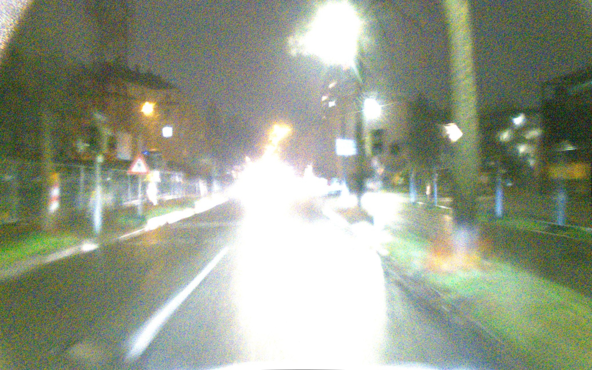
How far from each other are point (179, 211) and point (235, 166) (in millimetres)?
47607

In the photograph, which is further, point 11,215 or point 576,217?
point 11,215

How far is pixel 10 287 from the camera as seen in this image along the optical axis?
7499 millimetres

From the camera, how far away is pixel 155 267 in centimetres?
883

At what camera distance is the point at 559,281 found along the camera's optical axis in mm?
6389

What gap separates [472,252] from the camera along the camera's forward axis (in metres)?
7.74

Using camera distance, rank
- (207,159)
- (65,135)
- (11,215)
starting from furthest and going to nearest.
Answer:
1. (65,135)
2. (207,159)
3. (11,215)

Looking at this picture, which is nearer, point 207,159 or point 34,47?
point 34,47

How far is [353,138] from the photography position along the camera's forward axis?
25.1m

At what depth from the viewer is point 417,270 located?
8.05 metres

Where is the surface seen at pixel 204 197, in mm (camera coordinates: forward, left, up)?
(36365, 7017, -1053)

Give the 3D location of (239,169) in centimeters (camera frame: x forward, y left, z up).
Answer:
(7081, 871, 177)

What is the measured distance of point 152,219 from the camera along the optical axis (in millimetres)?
18345

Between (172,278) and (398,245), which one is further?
(398,245)

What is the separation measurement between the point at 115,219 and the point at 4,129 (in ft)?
64.5

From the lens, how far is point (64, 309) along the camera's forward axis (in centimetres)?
601

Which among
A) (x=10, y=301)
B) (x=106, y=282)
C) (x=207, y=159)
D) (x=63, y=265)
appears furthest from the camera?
(x=207, y=159)

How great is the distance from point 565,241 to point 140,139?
14185 millimetres

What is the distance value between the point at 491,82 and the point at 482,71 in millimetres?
283

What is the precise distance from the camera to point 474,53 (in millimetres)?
7949

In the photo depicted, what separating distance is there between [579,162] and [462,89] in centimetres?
517

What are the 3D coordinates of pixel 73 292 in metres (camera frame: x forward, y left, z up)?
(7.02, 3.21, -1.49)

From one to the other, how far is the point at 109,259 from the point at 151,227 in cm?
788
